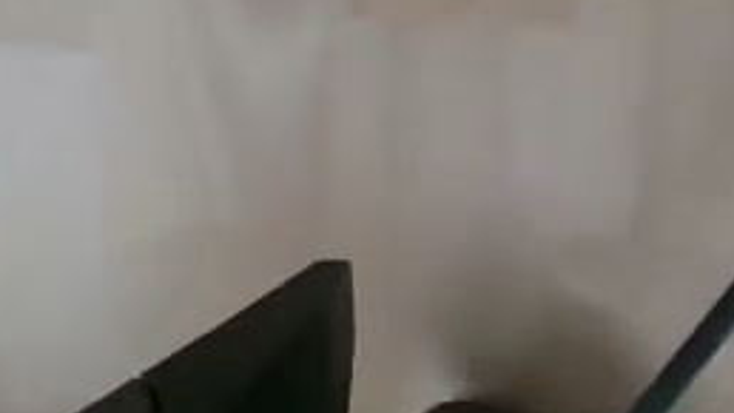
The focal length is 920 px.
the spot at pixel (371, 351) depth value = 22.1 cm
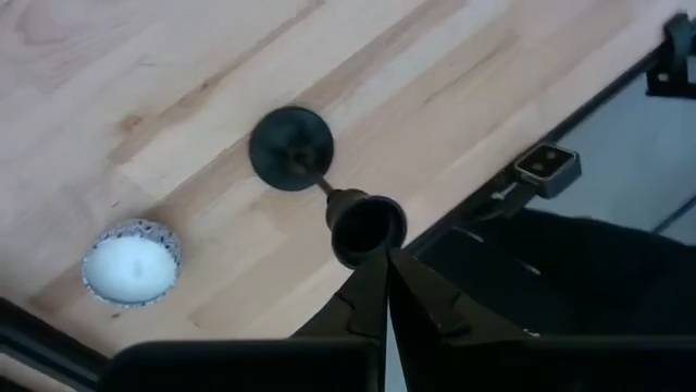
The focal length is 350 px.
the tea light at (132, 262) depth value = 24.5 cm
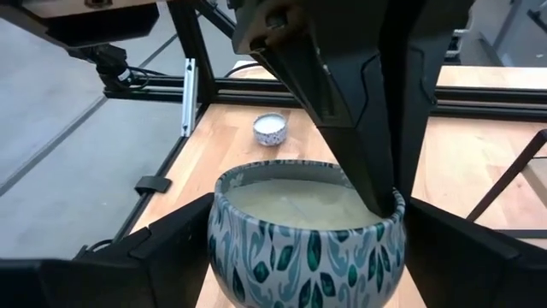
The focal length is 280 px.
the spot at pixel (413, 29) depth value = 7.2 cm
